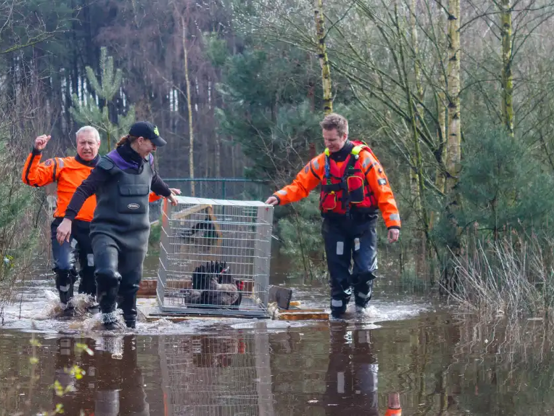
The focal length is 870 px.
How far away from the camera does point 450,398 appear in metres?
5.14

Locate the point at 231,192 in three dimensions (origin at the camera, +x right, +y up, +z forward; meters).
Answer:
(-1.49, 0.51, 28.40)

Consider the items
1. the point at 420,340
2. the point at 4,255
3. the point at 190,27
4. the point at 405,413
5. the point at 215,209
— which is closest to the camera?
the point at 405,413

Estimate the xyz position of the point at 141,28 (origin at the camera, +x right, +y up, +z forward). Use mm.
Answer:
(-5788, 7652, 37054)

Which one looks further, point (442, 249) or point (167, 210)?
point (442, 249)

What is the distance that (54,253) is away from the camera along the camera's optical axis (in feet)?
28.8

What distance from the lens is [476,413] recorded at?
15.7 ft

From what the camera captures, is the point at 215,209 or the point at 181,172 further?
the point at 181,172

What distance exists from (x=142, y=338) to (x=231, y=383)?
1.97 meters

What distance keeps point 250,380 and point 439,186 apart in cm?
683

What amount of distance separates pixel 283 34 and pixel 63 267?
464cm

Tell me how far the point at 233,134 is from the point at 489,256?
12419 millimetres

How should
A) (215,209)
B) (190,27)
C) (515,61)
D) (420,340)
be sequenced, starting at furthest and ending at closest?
(190,27) > (515,61) > (215,209) > (420,340)

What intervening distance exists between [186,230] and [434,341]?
2.68 m

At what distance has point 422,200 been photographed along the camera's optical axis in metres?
11.2

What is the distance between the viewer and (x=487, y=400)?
16.7ft

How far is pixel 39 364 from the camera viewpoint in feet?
20.4

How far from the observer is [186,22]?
3565 cm

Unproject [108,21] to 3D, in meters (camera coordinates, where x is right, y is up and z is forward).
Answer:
(-7.33, 8.12, 37.70)

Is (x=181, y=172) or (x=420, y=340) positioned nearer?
(x=420, y=340)

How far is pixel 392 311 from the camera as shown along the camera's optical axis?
9293mm

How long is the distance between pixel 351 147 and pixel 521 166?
229cm

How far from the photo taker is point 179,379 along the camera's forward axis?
578 centimetres
